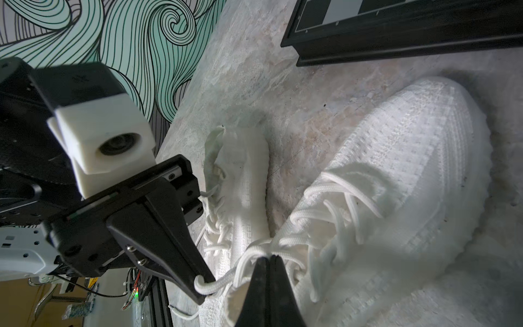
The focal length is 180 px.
finger alignment to the shoe @ (x=380, y=224)	2.6 inches right, 0.3 inches up
TCP to the shoe @ (x=380, y=224) along tool axis	0.8 inches
